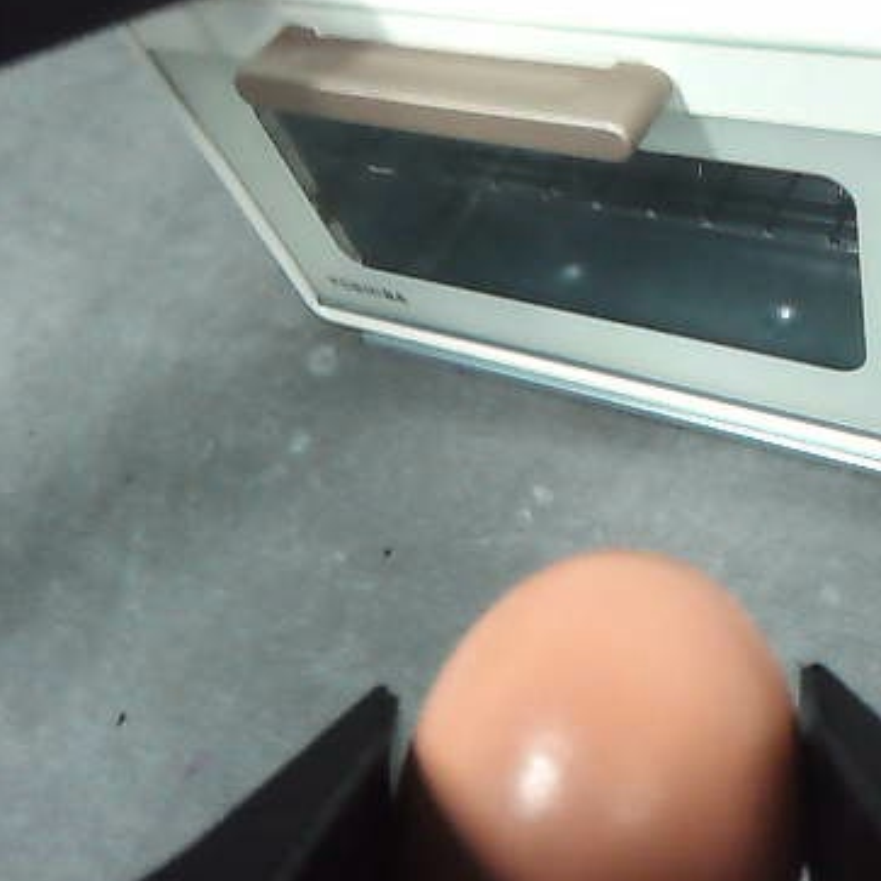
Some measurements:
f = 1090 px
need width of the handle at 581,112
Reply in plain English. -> Close to 2.4 cm.
